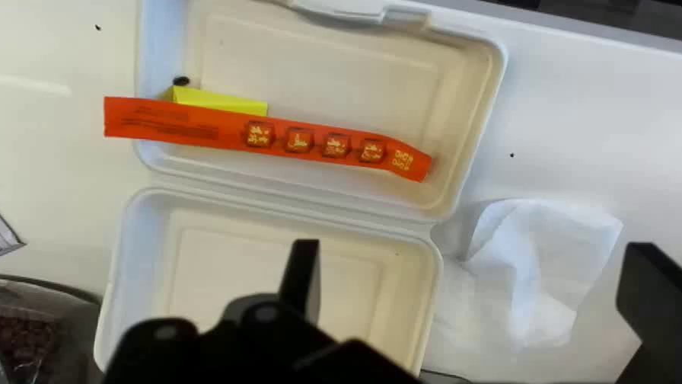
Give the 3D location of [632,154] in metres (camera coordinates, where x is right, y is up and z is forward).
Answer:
(0.213, 0.028, 0.401)

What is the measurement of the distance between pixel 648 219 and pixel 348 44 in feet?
0.886

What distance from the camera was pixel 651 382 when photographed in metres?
0.474

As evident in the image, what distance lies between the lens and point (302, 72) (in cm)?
38.1

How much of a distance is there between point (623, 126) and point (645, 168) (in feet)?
0.135

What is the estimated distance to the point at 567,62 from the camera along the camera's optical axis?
0.371m

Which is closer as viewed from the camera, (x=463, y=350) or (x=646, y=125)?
(x=646, y=125)

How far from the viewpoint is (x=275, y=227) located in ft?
1.461

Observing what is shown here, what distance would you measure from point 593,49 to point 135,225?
340mm

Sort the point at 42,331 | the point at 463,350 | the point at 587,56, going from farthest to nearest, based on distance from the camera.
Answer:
the point at 463,350 > the point at 42,331 > the point at 587,56

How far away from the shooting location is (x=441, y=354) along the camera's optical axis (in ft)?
1.715

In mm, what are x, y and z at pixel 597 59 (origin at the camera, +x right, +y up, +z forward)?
(171, 88, 368)

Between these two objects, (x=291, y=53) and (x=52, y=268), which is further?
(x=52, y=268)

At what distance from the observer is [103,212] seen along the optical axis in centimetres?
47.2

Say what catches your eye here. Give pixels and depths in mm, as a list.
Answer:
- foam box (327, 65): 378 mm

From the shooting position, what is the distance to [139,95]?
36.1 centimetres

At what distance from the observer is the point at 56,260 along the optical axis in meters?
0.510

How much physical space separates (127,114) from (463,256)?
0.278 metres
